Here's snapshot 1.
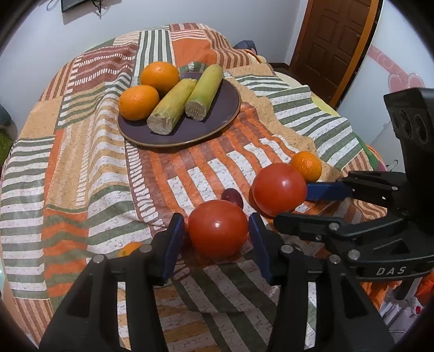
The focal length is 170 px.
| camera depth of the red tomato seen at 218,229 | 0.105 m |
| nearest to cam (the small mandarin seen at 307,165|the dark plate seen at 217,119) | The small mandarin |
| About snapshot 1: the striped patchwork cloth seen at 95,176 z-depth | 0.156 m |
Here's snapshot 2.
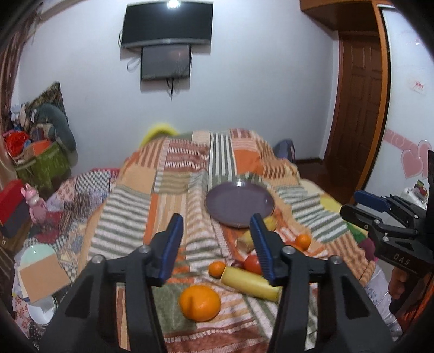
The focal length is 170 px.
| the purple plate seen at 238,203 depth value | 0.467 m |
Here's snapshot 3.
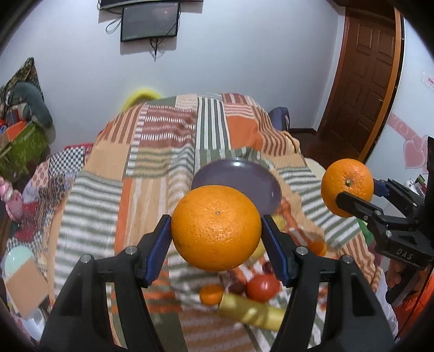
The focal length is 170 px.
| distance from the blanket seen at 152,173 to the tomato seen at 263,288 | 0.339 m |
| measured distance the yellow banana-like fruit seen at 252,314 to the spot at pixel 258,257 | 0.095 m |
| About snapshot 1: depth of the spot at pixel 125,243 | 0.129 m |
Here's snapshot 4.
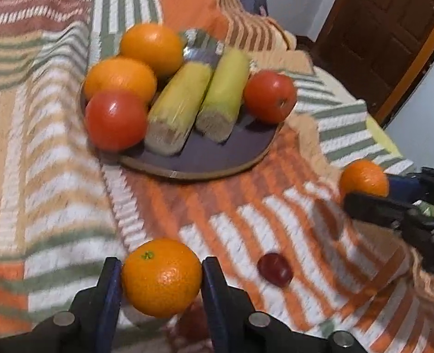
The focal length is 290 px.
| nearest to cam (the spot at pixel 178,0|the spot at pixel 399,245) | The spot at pixel 399,245 |
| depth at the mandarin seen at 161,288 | 0.100 m |
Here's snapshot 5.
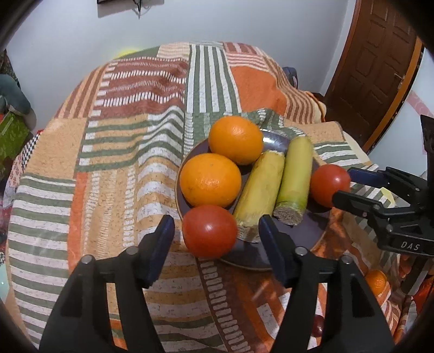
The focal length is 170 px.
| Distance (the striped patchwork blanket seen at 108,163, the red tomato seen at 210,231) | 0.188 m |
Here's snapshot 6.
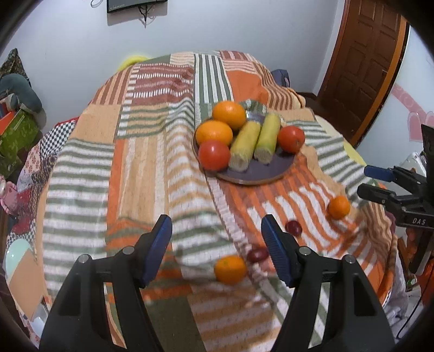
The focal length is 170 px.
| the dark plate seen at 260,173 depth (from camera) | 0.265 m |
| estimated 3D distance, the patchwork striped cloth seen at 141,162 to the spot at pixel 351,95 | 2.178 m |
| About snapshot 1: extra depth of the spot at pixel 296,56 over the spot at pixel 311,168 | 1.390 m |
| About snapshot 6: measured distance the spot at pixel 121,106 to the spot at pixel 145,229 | 0.313 m |
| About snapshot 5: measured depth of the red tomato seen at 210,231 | 0.122 m |
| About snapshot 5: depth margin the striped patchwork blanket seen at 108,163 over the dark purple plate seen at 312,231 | 0.050 m |
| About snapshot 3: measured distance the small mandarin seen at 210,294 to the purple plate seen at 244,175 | 0.277 m |
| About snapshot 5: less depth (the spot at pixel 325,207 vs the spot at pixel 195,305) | The spot at pixel 195,305 |
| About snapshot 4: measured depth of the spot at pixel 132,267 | 0.105 m |
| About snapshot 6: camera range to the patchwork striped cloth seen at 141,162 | 0.284 m |
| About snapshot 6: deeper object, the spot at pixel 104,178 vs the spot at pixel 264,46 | The spot at pixel 264,46 |
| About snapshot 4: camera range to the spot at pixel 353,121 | 0.335 m |
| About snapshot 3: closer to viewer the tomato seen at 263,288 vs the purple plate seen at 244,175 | The tomato |
